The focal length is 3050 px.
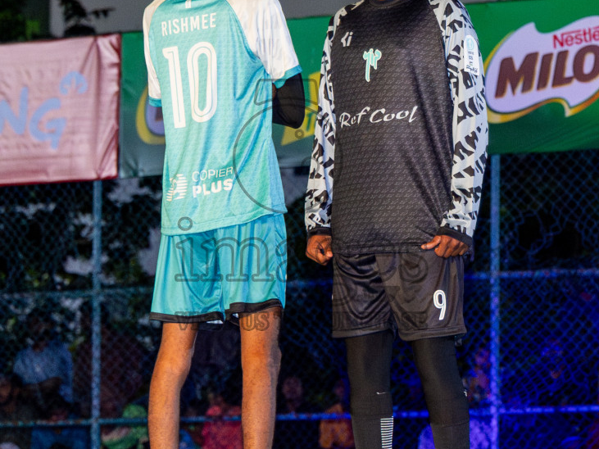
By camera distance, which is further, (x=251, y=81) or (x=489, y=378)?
(x=489, y=378)

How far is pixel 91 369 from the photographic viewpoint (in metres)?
17.6

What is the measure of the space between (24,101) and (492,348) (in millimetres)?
3352

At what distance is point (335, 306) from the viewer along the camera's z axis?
926 centimetres

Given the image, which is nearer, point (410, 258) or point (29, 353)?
point (410, 258)

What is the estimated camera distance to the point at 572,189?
725 inches

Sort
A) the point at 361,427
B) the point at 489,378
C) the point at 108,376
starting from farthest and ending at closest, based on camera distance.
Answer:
the point at 108,376, the point at 489,378, the point at 361,427

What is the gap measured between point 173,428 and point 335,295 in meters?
0.67

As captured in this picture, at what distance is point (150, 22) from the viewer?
9.61 meters

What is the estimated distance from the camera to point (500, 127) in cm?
1569

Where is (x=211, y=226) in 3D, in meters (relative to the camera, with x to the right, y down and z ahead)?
(-0.26, 0.01, 9.02)

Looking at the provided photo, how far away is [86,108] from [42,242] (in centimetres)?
326

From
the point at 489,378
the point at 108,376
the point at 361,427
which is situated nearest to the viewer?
the point at 361,427

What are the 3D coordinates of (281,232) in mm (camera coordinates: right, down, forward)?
(-54, 23, 9078)

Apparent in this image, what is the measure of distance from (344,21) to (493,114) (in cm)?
625

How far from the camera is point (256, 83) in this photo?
30.3ft

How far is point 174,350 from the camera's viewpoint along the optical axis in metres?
9.09

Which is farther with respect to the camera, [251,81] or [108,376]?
[108,376]

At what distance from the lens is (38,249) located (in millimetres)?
20987

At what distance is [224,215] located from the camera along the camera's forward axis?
898 centimetres

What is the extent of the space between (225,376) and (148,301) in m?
1.42

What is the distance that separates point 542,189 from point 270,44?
9.46 m

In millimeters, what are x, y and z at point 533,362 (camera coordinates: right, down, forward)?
(1326, 781, 17270)
